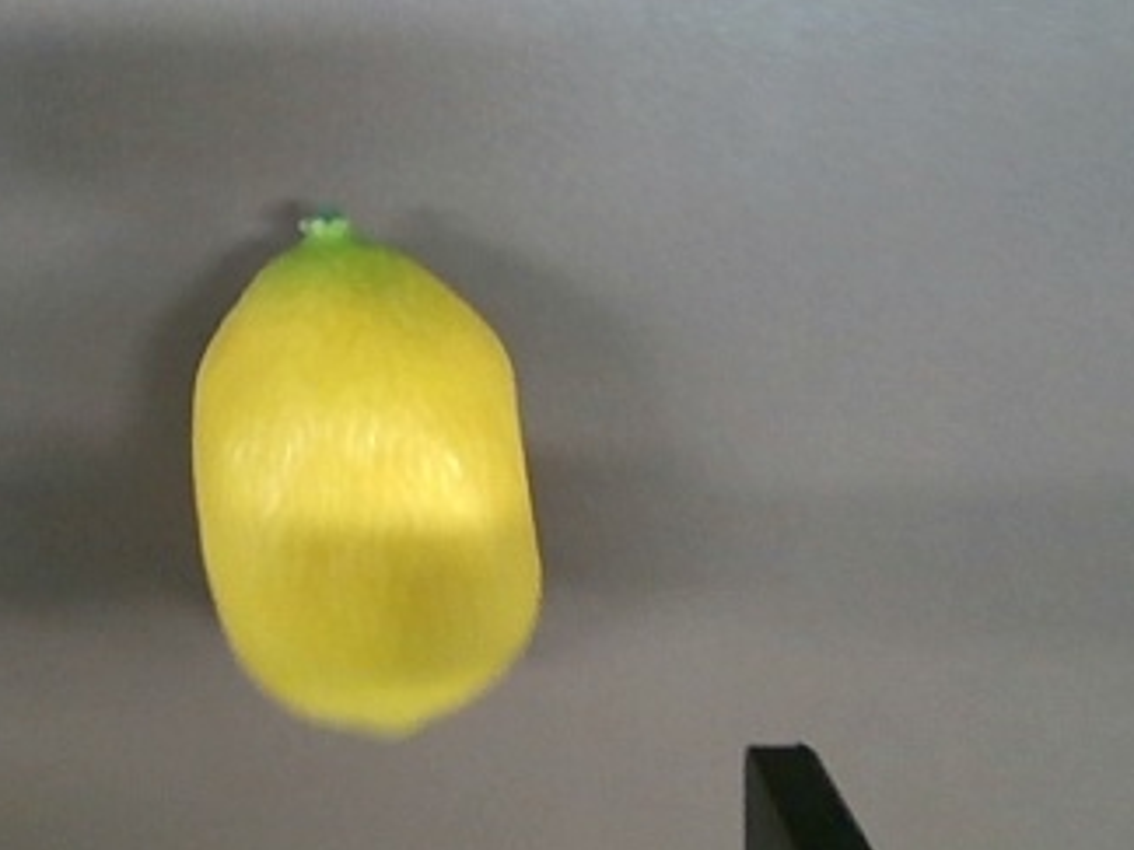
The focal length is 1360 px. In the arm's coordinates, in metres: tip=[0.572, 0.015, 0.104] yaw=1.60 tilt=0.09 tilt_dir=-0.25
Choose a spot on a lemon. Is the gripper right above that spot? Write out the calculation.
Lemon: pixel (355, 442)
Where the gripper would land: (374, 596)
Error right in the image ≈ -0.003 m
Error up in the image ≈ 0.024 m
Image right, in the arm's axes = (cos(yaw), sin(yaw)) = (cos(1.60), sin(1.60)) = (-0.029, 1.000)
Image up, in the arm's axes = (-sin(yaw), cos(yaw)) = (-1.000, -0.029)
Move = error right × image right + error up × image up = -0.003 × (-0.029, 1.000) + 0.024 × (-1.000, -0.029) = (-0.024, -0.004) m
Target = tip + move = (0.572, 0.015) + (-0.024, -0.004) = (0.548, 0.011) m
Length of the move = √((-0.024)² + (-0.004)²) = 0.024 m
Lined up (within 0.02 m)? 0.024 ≥ 0.02, so no
